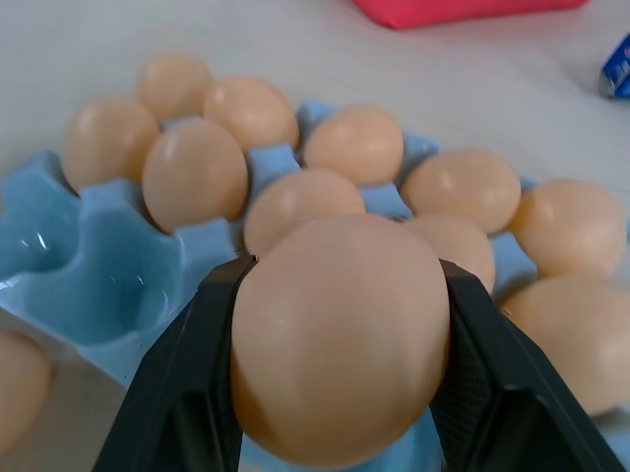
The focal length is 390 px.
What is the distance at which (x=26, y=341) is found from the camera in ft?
0.389

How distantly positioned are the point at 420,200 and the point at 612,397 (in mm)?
88

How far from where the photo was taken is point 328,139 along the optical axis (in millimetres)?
173

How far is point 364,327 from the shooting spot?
0.061 metres

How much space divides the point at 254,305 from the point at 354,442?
0.089 ft

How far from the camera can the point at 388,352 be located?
6.1cm

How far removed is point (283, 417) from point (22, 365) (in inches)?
3.87

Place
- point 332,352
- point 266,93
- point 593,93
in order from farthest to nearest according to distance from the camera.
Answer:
point 593,93 → point 266,93 → point 332,352

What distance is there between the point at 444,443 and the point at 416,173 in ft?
0.394

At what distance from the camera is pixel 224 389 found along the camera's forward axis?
0.060 meters

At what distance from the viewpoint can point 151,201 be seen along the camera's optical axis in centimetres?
14.2

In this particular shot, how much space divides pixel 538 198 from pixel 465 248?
0.180 feet

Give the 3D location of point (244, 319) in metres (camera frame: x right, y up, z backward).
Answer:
(-0.011, -0.014, -0.064)

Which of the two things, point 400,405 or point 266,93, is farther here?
point 266,93

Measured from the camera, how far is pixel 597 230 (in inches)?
5.79

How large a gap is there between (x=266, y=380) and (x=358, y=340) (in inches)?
0.63

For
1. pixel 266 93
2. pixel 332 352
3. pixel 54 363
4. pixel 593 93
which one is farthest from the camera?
pixel 593 93

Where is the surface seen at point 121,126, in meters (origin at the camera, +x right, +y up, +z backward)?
(-0.076, 0.044, -0.156)

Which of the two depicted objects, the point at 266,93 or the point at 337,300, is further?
the point at 266,93

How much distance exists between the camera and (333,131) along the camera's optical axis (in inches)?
6.90

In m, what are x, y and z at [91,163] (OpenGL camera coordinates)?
(-0.085, 0.028, -0.150)

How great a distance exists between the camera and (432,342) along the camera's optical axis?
0.065m

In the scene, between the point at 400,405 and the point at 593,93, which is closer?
the point at 400,405
